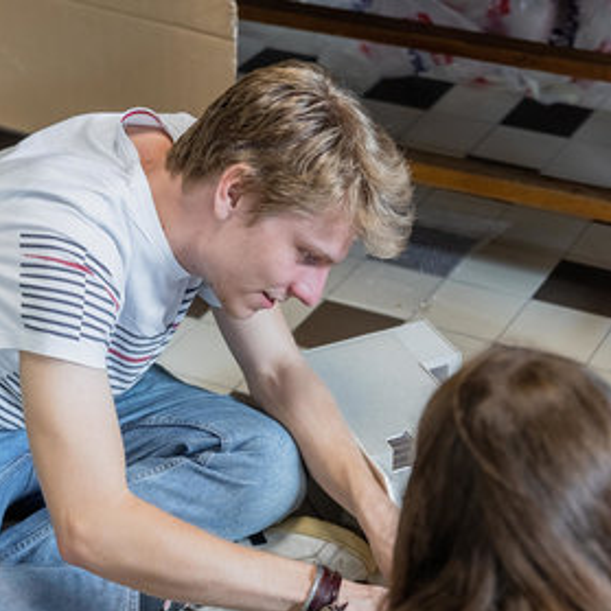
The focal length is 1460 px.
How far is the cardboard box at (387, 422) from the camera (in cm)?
218.8
